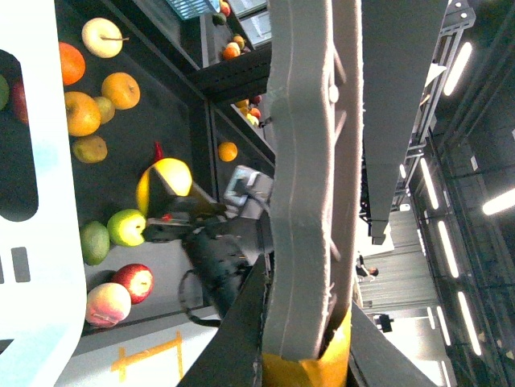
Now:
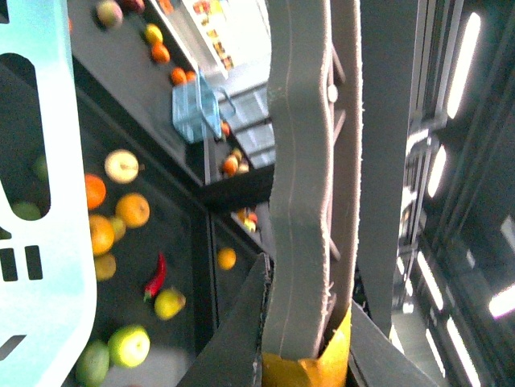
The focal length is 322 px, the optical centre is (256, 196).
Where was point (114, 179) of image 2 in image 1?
[95, 52]
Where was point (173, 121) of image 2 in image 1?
out of view
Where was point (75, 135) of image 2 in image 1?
out of view
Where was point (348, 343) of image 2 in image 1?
on the gripper
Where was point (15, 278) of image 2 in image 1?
out of view
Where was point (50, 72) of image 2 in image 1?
out of view
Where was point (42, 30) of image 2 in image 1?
out of view
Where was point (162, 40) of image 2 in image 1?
out of view
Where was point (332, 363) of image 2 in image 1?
on the gripper
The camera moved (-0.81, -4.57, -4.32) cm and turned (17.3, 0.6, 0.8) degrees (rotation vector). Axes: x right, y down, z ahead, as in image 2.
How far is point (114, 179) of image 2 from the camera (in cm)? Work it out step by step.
Match in image 1: (95, 52)
Lens distortion: small
Corrected for the turn = (95, 52) rotated by (-17.3, -0.6, -0.8) degrees = (103, 159)
Parallax in y = 159 - 179 = -20 px
Pixels from centre = 159 - 196 = -37 px
Depth = (focal length * move down - pixels from centre * move ahead) / parallax = (322 * (-4.57) - (-37) * (-4.32)) / (-20) = (-1471.54 - 159.84) / (-20) = -1631.38 / (-20) = 81.6 cm
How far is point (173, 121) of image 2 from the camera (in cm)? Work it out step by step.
Match in image 1: out of view, so can't triangulate
Depth by eye ≈ 135.4 cm
